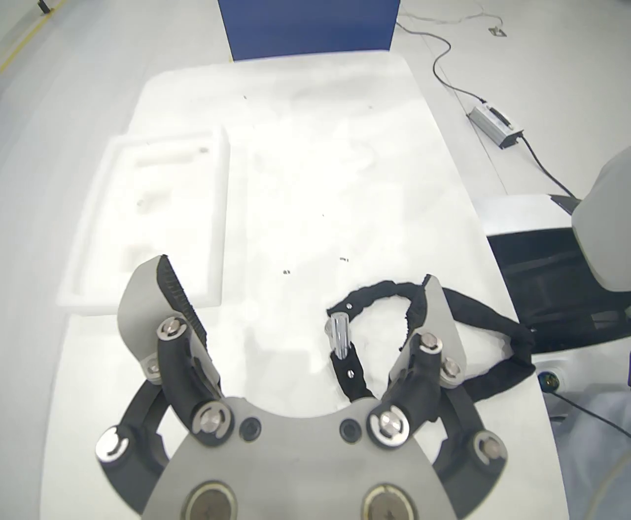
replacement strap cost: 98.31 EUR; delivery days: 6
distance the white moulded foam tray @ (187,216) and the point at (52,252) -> about 124.2 cm
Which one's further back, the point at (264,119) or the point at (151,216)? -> the point at (264,119)
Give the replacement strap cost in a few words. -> 98.31 EUR
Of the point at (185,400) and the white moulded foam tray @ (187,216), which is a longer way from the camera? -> the white moulded foam tray @ (187,216)
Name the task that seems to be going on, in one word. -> Grasping
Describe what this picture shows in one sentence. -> A two-fingered robot gripper is held over a white table with a black fabric-covered loop with a metal piece near its right finger and a shallow white tray on the left.
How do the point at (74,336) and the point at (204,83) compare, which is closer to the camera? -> the point at (74,336)
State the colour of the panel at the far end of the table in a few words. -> Dark blue
